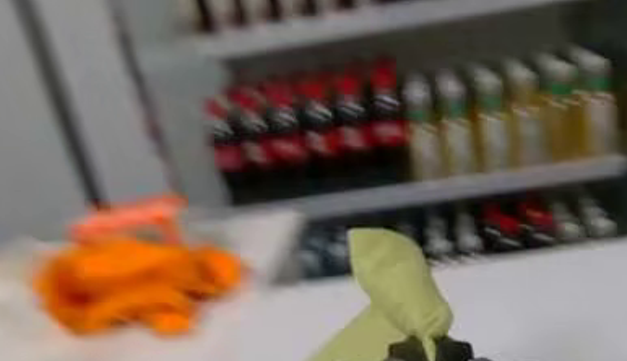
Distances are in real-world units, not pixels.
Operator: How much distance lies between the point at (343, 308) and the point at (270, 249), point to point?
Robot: about 244 mm
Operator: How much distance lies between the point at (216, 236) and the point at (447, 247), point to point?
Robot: about 525 mm
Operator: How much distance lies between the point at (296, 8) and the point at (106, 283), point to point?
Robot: about 653 mm
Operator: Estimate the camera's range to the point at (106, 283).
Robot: about 720 mm
